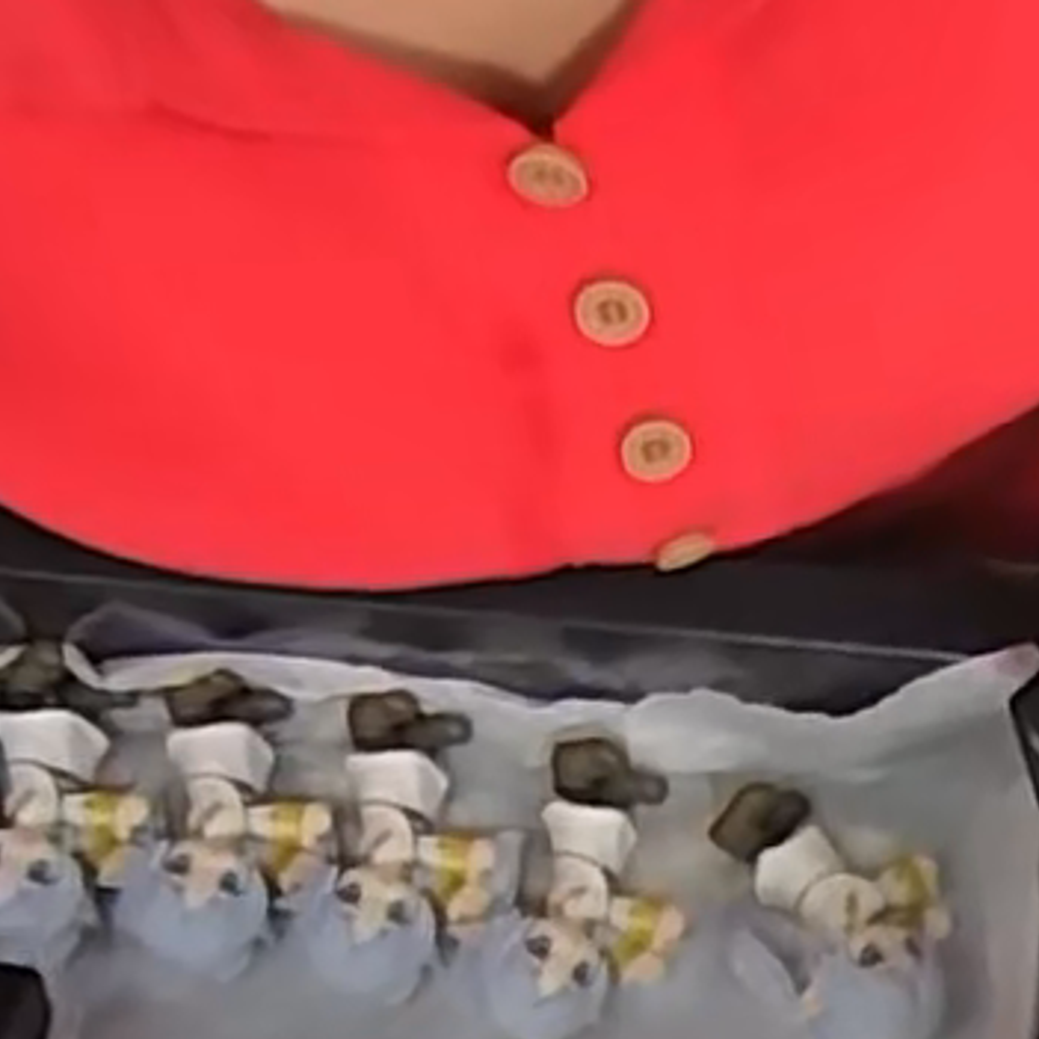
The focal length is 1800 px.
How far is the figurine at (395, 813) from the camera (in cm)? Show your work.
Endpoints: (438, 711), (372, 1000)
Real span ≈ 6.2 cm
Span in pixels = √((438 − 372)² + (1000 − 711)²) = 296 px
Depth = focal length × real span / span in pixels = 1800 × 6.2 / 296 = 37.7 cm
